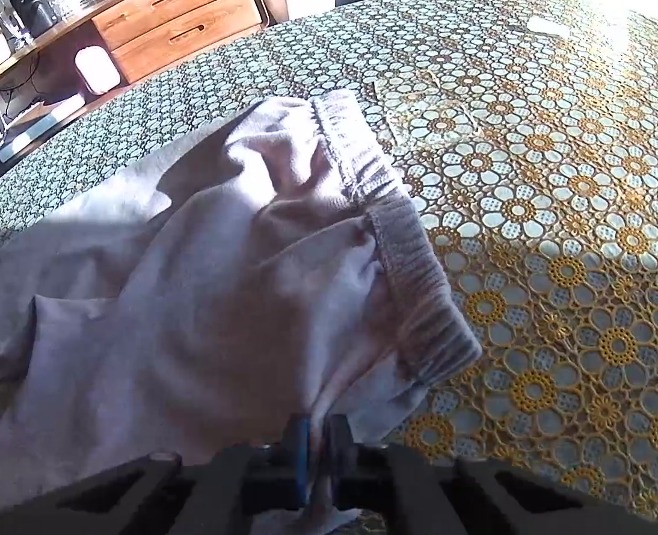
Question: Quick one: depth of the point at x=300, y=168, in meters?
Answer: 0.240

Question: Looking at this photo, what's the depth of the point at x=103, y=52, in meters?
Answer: 1.242

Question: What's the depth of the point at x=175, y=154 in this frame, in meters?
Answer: 0.337

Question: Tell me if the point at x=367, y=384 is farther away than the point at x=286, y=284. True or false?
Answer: False.

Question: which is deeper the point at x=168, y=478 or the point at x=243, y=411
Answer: point at x=243, y=411

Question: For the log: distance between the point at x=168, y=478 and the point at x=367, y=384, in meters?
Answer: 0.097

